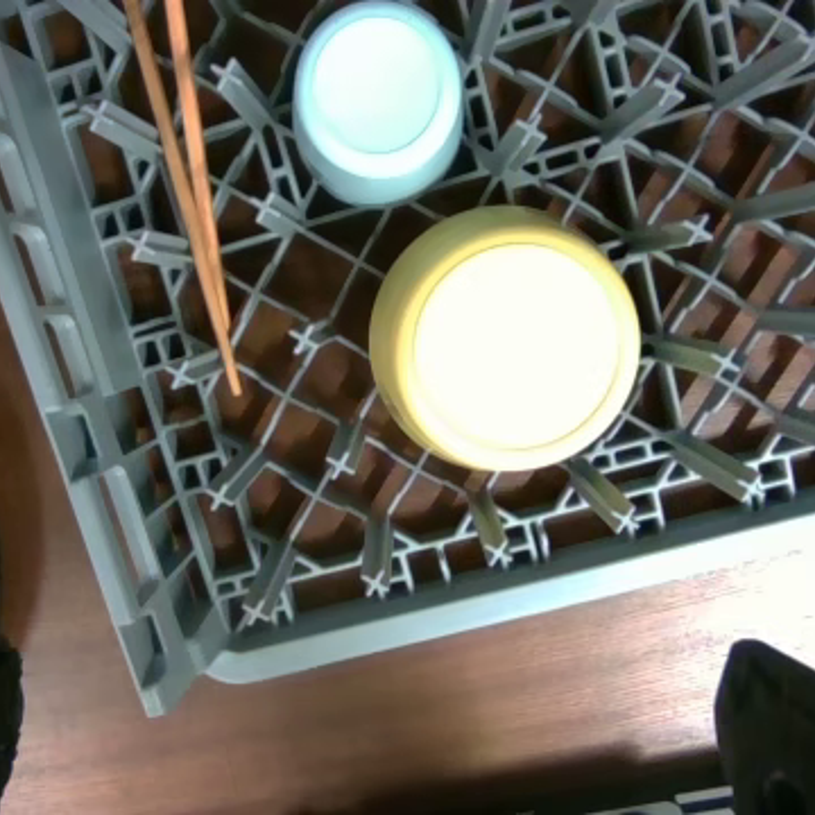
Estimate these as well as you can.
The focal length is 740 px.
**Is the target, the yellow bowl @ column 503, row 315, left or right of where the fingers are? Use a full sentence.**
To grasp the yellow bowl, the jaws have to slide right.

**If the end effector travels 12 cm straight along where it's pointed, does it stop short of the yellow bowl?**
Yes.

